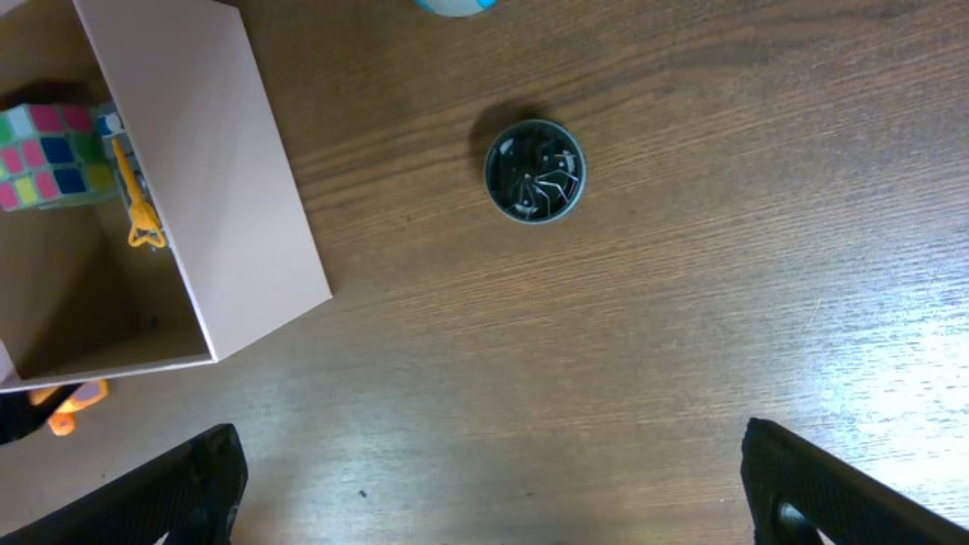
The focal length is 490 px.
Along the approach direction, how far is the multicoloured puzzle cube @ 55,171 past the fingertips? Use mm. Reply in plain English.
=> The remaining forward travel before the fingers are even with the multicoloured puzzle cube @ 55,171 is 231 millimeters.
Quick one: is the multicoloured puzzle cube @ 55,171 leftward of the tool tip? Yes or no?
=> Yes.
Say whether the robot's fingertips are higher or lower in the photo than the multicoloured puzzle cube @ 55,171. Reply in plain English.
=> The robot's fingertips are lower in the photo.
